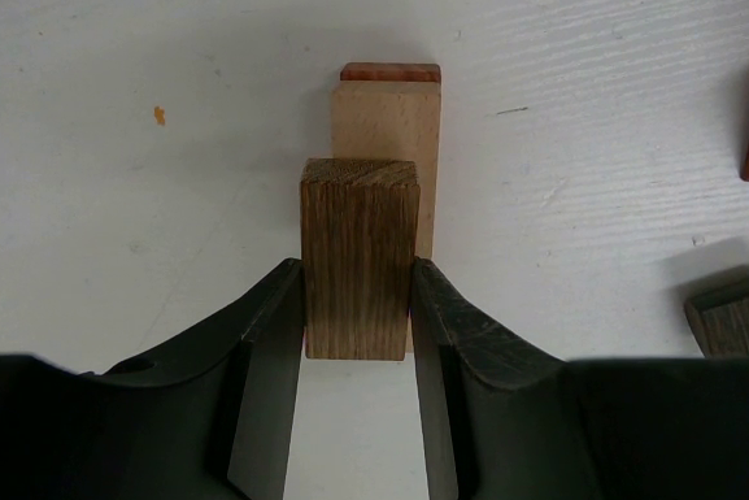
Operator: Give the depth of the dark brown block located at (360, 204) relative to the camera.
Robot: Approx. 12.9 cm.
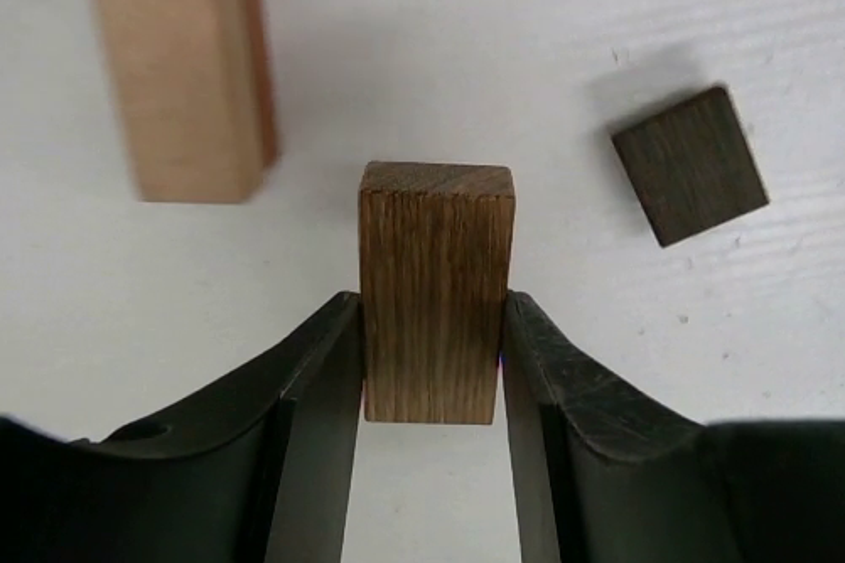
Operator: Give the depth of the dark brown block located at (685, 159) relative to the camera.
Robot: Approx. 16.4 cm.
